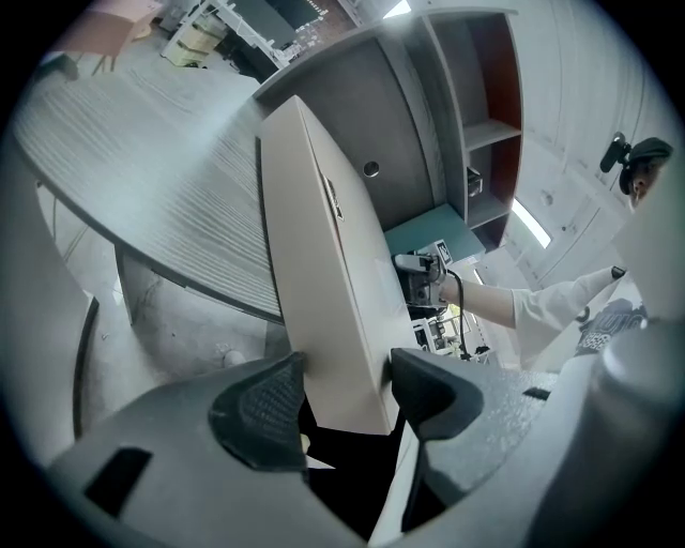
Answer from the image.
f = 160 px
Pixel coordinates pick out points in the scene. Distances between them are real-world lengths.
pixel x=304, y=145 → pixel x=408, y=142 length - 44.1 centimetres
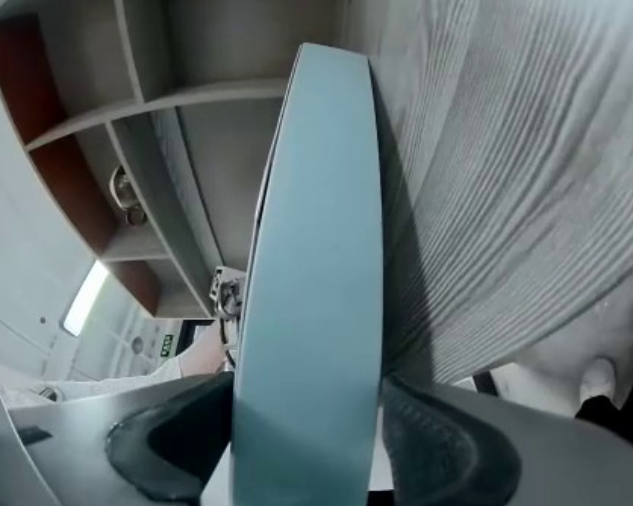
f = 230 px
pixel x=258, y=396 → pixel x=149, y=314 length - 75.4 centimetres
